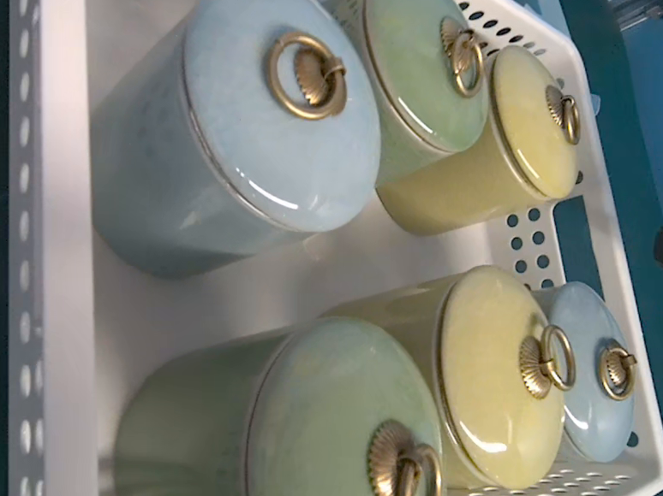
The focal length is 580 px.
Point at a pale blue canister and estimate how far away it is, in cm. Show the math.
Pixel: (234, 132)
Opposite edges: (187, 16), (264, 249)
Apparent size = √((264 − 187)² + (249 − 16)²) = 245 px
Actual size ≈ 6.6 cm
Depth = focal length × actual size / apparent size = 580 × 6.6 / 245 = 15.6 cm
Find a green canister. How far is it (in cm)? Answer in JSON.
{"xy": [279, 463], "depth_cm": 13.7}
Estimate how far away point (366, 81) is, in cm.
18.8
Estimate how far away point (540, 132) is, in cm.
26.4
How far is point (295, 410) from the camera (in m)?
0.14
